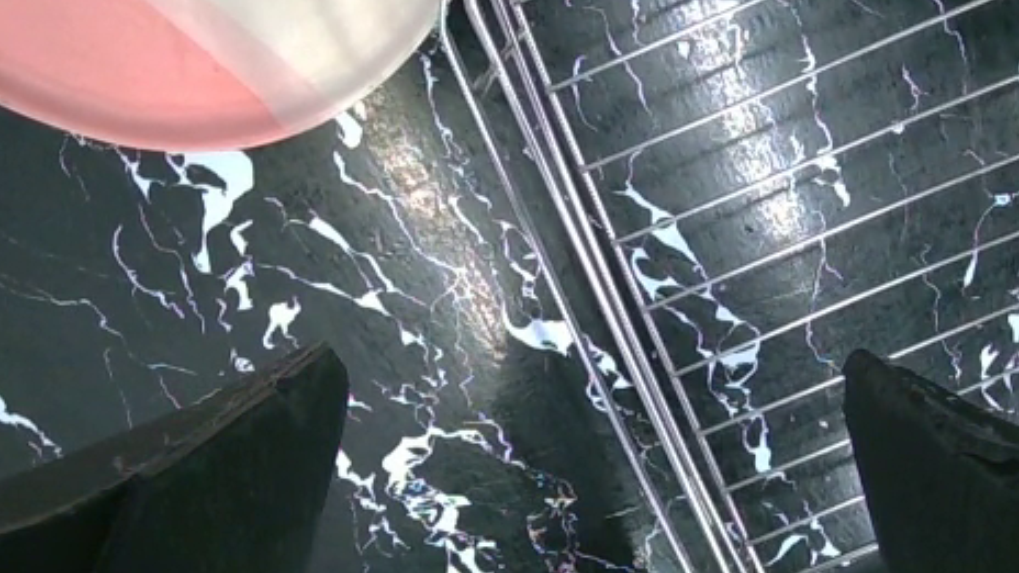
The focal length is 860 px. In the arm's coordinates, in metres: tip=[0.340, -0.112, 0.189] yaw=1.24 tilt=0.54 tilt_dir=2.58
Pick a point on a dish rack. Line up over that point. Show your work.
Dish rack: at (870, 222)
Going straight down, the gripper lands at: (538, 144)
Gap right in the picture ~ 0.133 m
Gap up in the picture ~ -0.033 m
Picture right, in the arm's axes = (cos(yaw), sin(yaw)) = (cos(1.24), sin(1.24)) = (0.325, 0.946)
Picture up, in the arm's axes = (-sin(yaw), cos(yaw)) = (-0.946, 0.325)
Move = gap right * picture right + gap up * picture up = 0.133 * (0.325, 0.946) + (-0.033) * (-0.946, 0.325) = (0.074, 0.115) m
New position = tip + move = (0.340, -0.112) + (0.074, 0.115) = (0.414, 0.003) m
Length of the move = sqrt(0.074**2 + 0.115**2) = 0.137 m
Lined up to begin with (within 0.02 m)? 0.137 >= 0.02, so no
